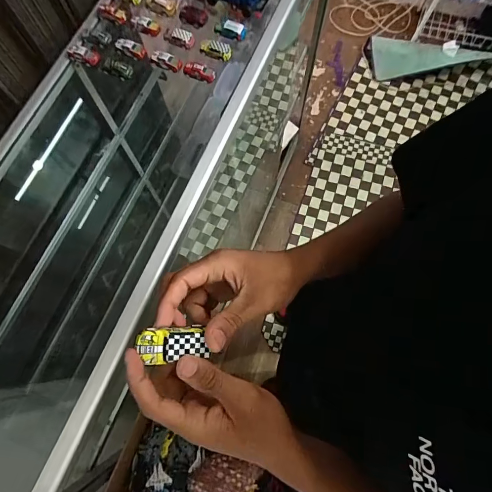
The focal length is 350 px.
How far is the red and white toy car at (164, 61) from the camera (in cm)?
68.1
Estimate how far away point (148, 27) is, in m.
0.715
